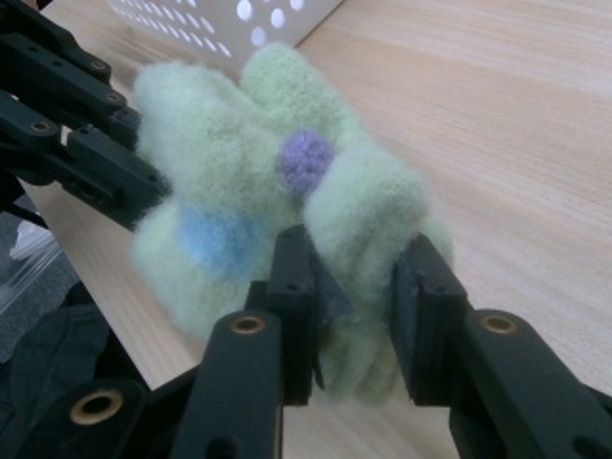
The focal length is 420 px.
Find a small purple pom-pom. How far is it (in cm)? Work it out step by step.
Location: (305, 157)
Edge pixels: (287, 184), (320, 135)
Size in pixels = sqrt((320 - 287)^2 + (184 - 135)^2) = 59 px
Real size ≈ 1.4 cm
Distance = focal length * real size / size in pixels = 420 * 1.4 / 59 = 10.0 cm
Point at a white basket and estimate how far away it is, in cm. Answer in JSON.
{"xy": [218, 29], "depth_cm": 20.9}
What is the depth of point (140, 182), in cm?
11.4
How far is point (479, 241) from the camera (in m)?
0.141
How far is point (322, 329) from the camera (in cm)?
9.2
